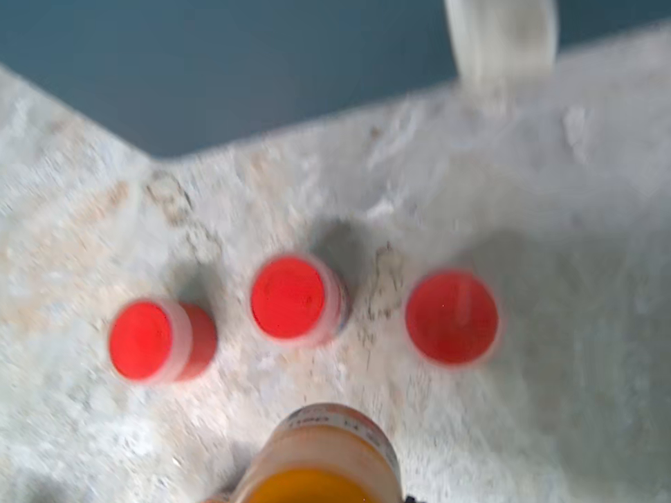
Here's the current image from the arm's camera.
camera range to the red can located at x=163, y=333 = 17.9 cm.
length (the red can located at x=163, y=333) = 4.4 cm.
